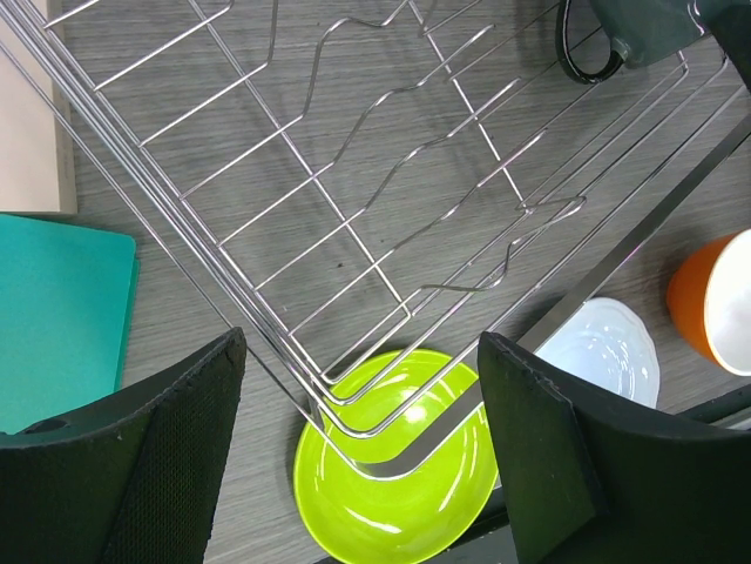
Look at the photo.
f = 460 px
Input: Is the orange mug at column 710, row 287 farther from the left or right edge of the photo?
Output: Left
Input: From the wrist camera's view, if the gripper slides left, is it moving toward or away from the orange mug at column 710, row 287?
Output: Away from
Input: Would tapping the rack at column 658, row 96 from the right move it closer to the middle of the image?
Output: Yes
